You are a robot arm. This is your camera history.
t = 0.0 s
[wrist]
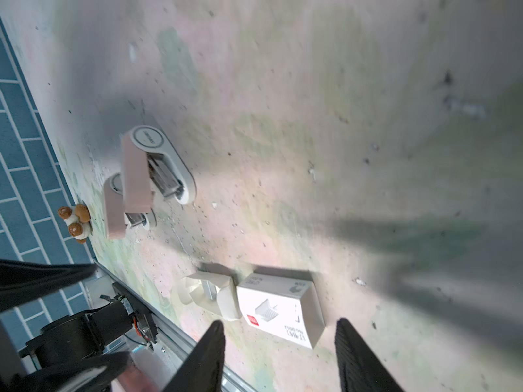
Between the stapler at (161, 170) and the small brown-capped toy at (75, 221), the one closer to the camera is the stapler.
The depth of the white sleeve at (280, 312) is 125 millimeters.
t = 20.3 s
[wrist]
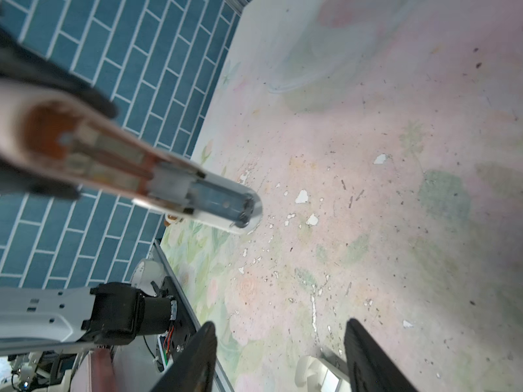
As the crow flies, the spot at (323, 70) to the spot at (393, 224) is 235 millimeters.
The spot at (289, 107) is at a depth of 358 millimeters.
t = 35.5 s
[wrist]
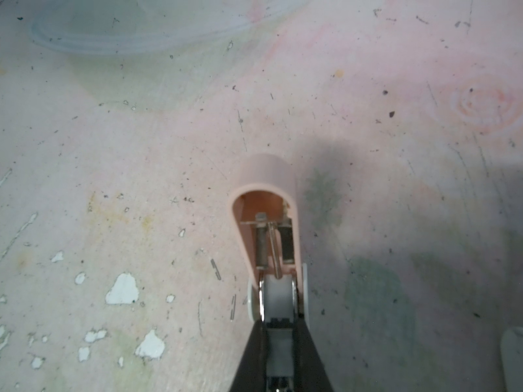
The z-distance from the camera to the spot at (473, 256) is 105 millimeters.
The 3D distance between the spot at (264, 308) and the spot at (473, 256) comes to 110 millimeters.
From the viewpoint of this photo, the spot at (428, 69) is 138 millimeters away.
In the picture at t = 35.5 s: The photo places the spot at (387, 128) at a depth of 132 millimeters.
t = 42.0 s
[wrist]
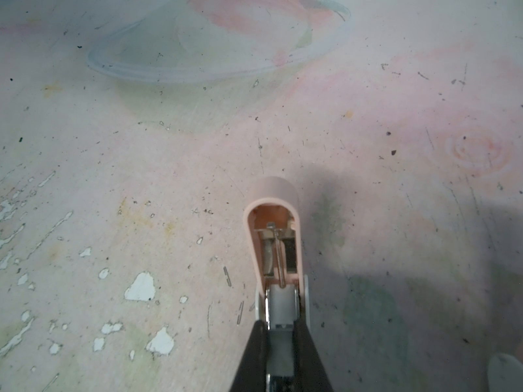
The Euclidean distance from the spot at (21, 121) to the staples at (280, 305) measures 302 millimeters.
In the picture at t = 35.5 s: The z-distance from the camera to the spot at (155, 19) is 197 millimeters.
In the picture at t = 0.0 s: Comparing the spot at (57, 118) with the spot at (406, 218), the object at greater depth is the spot at (57, 118).
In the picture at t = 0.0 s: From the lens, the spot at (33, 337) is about 601 millimeters away.
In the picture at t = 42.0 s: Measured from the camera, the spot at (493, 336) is 104 millimeters away.
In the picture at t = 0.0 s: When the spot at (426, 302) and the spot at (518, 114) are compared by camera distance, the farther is the spot at (426, 302).
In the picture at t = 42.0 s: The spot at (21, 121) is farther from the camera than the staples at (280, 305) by 146 millimeters.
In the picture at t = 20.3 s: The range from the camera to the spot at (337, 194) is 238 millimeters.
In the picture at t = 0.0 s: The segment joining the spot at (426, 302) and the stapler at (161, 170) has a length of 185 millimeters.
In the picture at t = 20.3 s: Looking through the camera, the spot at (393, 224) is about 185 millimeters away.
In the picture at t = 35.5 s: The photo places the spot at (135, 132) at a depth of 169 millimeters.
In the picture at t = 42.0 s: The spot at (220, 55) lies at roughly 222 millimeters from the camera.
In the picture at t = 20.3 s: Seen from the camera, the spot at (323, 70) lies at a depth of 318 millimeters.
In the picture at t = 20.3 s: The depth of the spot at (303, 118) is 321 millimeters.
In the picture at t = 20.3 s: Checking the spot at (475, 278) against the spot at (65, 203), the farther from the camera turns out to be the spot at (65, 203).
